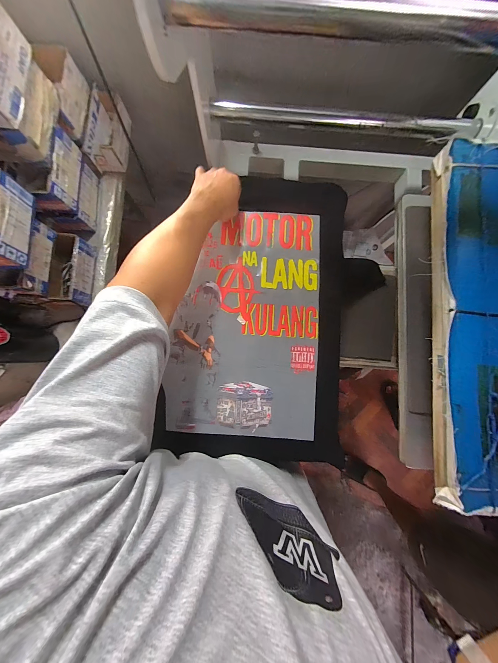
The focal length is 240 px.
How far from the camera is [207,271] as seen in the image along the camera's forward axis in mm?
490

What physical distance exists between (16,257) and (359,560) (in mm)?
1974

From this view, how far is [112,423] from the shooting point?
18.6 centimetres

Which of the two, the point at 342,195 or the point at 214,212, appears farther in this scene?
the point at 342,195

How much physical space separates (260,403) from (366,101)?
0.918 metres

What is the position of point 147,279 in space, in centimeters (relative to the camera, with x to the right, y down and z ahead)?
(-11.7, -6.0, 27.0)

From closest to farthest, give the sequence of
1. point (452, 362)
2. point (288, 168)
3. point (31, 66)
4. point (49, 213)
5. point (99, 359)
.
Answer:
1. point (99, 359)
2. point (452, 362)
3. point (31, 66)
4. point (49, 213)
5. point (288, 168)

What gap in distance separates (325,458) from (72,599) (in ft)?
1.646

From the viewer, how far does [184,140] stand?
32.66 inches

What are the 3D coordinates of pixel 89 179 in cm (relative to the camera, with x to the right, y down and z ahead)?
(-41.2, -39.3, 60.8)

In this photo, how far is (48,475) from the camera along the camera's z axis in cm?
14.3

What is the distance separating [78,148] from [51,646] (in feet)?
2.595

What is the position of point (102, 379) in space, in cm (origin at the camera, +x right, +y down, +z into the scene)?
(-12.4, 4.1, 19.9)

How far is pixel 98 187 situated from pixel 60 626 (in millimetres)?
829

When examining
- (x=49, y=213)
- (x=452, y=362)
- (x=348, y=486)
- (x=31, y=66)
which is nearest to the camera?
(x=452, y=362)

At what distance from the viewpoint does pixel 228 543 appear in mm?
194

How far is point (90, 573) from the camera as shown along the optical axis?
12.8cm

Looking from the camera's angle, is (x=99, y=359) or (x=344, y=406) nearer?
(x=99, y=359)

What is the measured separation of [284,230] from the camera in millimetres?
505

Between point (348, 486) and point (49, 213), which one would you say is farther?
point (348, 486)

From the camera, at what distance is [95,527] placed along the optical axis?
0.142 m

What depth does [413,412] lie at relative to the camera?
1.573ft

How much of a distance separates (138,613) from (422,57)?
1.100m
